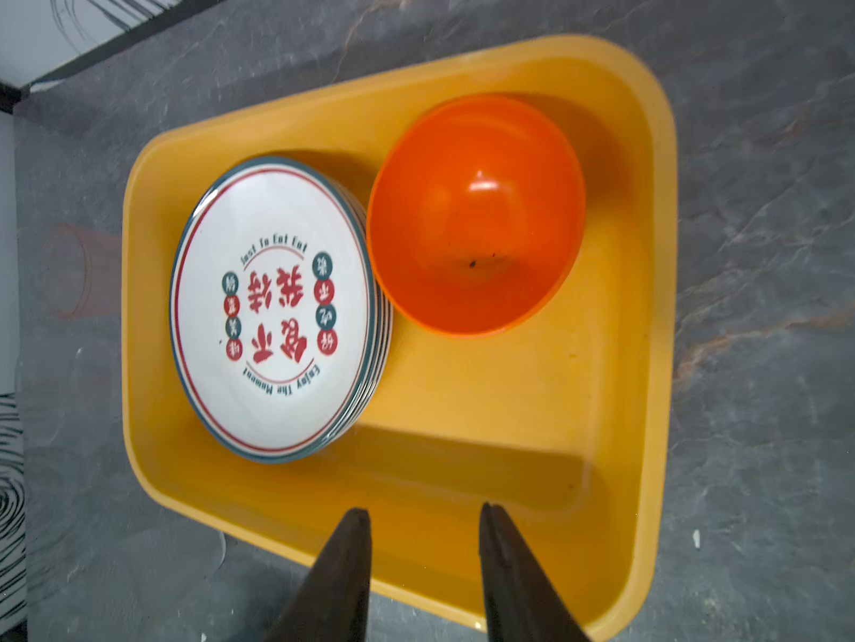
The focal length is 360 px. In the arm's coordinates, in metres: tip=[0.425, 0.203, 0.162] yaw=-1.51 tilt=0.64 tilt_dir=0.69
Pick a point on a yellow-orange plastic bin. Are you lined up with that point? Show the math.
Yellow-orange plastic bin: at (525, 420)
Going straight down, the gripper lands at: (510, 411)
Gap right in the image ≈ 0.009 m
Gap up in the image ≈ -0.005 m
Image right, in the arm's axes = (cos(yaw), sin(yaw)) = (cos(-1.51), sin(-1.51)) = (0.061, -0.998)
Image up, in the arm's axes = (-sin(yaw), cos(yaw)) = (0.998, 0.061)
Move = gap right × image right + gap up × image up = 0.009 × (0.061, -0.998) + (-0.005) × (0.998, 0.061) = (-0.004, -0.009) m
New position = tip + move = (0.425, 0.203) + (-0.004, -0.009) = (0.421, 0.194) m
Distance to move = √((-0.004)² + (-0.009)²) = 0.010 m
Lined up (within 0.02 m)? 0.010 < 0.02, so yes
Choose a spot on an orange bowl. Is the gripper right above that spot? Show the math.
Orange bowl: at (475, 212)
Going straight down, the gripper lands at: (510, 411)
Gap right in the image ≈ -0.016 m
Gap up in the image ≈ 0.115 m
Image right, in the arm's axes = (cos(yaw), sin(yaw)) = (cos(-1.51), sin(-1.51)) = (0.061, -0.998)
Image up, in the arm's axes = (-sin(yaw), cos(yaw)) = (0.998, 0.061)
Move = gap right × image right + gap up × image up = -0.016 × (0.061, -0.998) + 0.115 × (0.998, 0.061) = (0.114, 0.023) m
New position = tip + move = (0.425, 0.203) + (0.114, 0.023) = (0.539, 0.226) m
Distance to move = √(0.114² + 0.023²) = 0.116 m
Lined up (within 0.02 m)? 0.116 ≥ 0.02, so no
